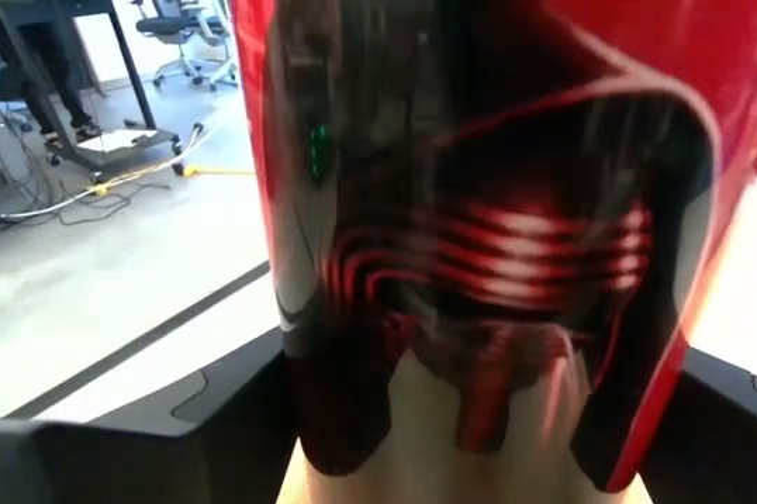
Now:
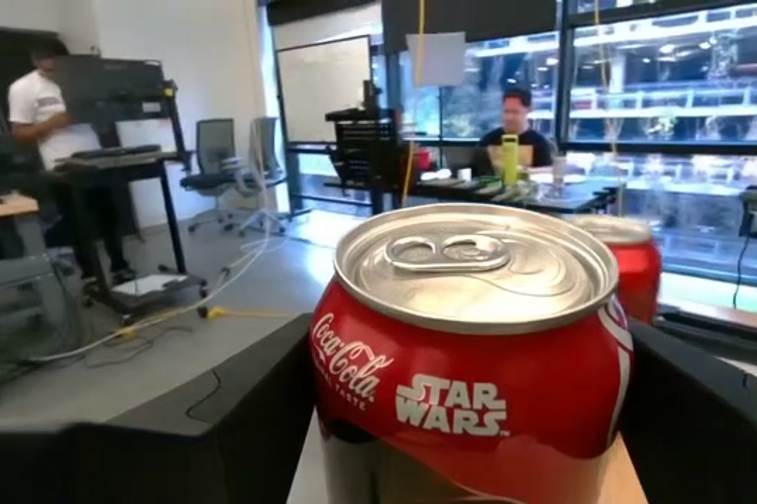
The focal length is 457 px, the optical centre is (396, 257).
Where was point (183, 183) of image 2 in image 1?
[140, 27]
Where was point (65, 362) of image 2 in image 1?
[39, 219]
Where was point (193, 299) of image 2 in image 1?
[166, 156]
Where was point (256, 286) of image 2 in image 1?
[233, 143]
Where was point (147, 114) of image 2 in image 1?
out of view
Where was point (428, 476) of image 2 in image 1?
moved
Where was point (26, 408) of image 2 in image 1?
[7, 264]
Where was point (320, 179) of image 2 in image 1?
hidden
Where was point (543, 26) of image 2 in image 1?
out of view
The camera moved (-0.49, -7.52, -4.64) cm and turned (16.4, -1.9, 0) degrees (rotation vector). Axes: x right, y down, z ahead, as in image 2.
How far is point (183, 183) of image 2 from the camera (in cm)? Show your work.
Same point in image 1: (140, 27)
Lens distortion: small
With the camera's turn undone = (140, 27) rotated by (-16.4, 1.9, 0) degrees = (182, 176)
Shift in y = 176 - 183 = -7 px, too small to triangulate
Depth: about 400.2 cm
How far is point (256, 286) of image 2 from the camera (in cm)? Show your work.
Same point in image 1: (233, 143)
Lens distortion: small
With the camera's turn undone = (233, 143) rotated by (-16.4, 1.9, 0) degrees = (254, 277)
Shift in y = 277 - 286 = -9 px, too small to triangulate
Depth: about 323.5 cm
